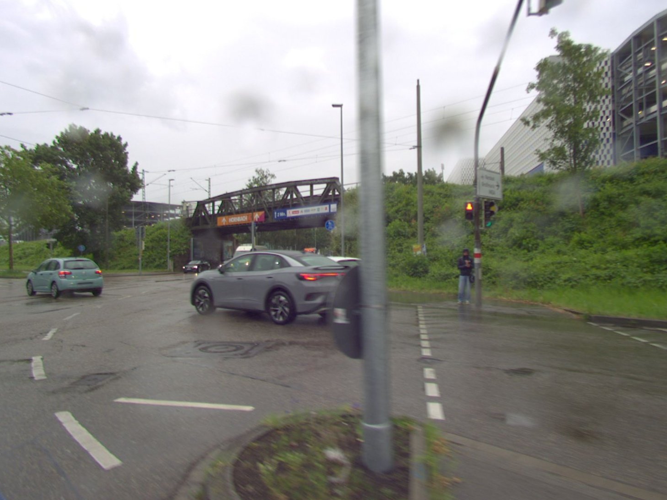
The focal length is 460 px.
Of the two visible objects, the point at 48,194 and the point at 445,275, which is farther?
the point at 48,194

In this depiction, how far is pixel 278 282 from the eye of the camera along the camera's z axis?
32.2 ft

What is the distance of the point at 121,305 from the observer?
1388cm

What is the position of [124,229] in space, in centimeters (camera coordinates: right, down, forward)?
(-2699, -256, 5894)

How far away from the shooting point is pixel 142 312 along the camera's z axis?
12197 mm

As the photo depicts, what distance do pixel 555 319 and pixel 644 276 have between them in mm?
3021

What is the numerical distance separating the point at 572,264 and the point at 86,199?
5257cm

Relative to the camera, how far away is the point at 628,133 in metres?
62.2

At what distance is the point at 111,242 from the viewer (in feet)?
198

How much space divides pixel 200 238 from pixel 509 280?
175 ft

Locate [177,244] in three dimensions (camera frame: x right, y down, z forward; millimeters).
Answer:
(-18750, -653, 55128)

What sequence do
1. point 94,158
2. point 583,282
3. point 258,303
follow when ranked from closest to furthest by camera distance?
point 258,303 → point 583,282 → point 94,158

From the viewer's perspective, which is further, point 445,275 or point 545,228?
point 545,228

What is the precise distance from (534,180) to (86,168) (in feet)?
161

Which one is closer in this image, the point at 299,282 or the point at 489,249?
the point at 299,282

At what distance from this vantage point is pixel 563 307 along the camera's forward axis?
529 inches

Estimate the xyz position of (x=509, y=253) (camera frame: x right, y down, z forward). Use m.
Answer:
(8.23, 0.18, 21.50)

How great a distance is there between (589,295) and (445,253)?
9114 mm

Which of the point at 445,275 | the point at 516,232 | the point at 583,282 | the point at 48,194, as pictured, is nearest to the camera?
the point at 583,282

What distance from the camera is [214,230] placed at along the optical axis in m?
59.4

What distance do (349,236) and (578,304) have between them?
60.7 feet

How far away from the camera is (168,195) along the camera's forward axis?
169 feet

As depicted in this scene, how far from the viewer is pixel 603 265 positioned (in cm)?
1663
